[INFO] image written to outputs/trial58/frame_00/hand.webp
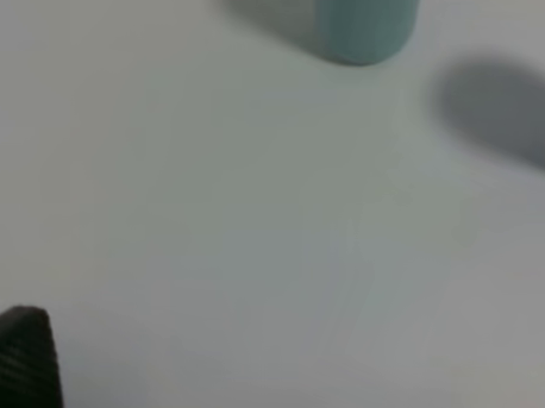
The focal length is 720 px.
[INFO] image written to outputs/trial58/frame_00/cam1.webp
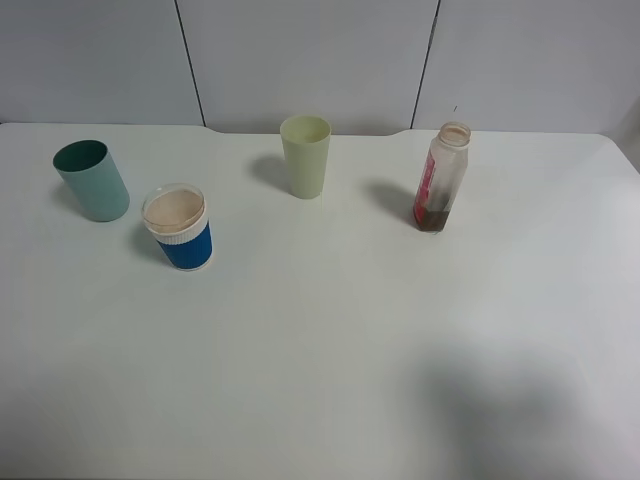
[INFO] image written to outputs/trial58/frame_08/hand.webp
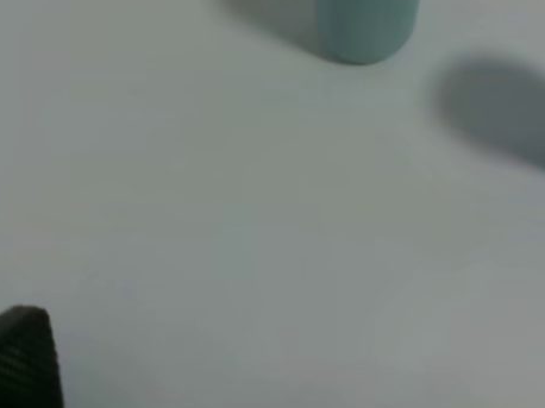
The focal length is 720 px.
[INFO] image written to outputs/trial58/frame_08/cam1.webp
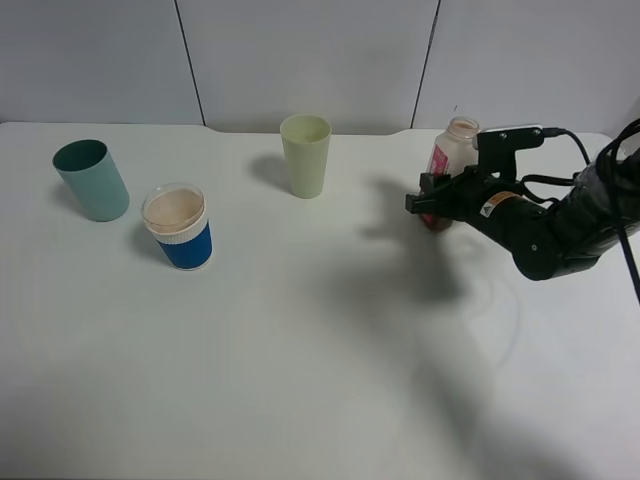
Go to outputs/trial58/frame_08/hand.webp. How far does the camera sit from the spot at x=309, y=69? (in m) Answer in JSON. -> {"estimate_m": 0.441}
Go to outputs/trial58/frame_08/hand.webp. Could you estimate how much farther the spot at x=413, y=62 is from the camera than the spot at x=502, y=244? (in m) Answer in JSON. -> {"estimate_m": 0.067}
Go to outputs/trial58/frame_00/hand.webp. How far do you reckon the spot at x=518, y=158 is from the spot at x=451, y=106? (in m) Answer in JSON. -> {"estimate_m": 0.050}
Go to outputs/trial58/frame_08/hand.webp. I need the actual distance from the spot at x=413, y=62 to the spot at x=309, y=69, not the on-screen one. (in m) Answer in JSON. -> {"estimate_m": 0.064}
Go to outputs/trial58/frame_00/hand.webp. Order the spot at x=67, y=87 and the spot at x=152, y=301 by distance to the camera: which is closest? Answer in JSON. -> {"estimate": "spot at x=152, y=301"}
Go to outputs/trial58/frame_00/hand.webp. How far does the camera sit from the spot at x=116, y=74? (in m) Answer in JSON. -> {"estimate_m": 0.447}
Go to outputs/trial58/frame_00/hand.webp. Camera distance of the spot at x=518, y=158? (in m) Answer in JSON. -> {"estimate_m": 0.398}
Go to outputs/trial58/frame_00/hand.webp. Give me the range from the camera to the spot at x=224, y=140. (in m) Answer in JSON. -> {"estimate_m": 0.417}
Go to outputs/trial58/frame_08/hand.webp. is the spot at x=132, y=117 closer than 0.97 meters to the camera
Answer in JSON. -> {"estimate": true}
